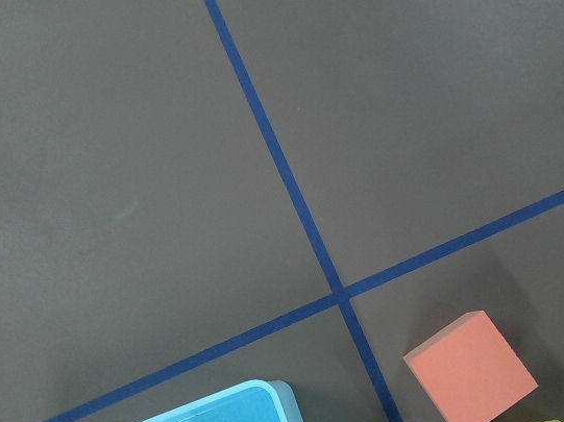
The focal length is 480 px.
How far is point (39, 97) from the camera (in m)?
0.446
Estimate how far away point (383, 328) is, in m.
0.393
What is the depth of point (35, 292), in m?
0.420
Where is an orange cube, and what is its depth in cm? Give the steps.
Position in the image: (467, 369)
Edge pixels: (432, 399), (508, 345)
Size in the image = √((508 - 432)² + (399 - 345)²) = 93 px
True size ≈ 6.2 cm
Depth = focal length · true size / size in the image = 480 · 6.2 / 93 = 32.0 cm
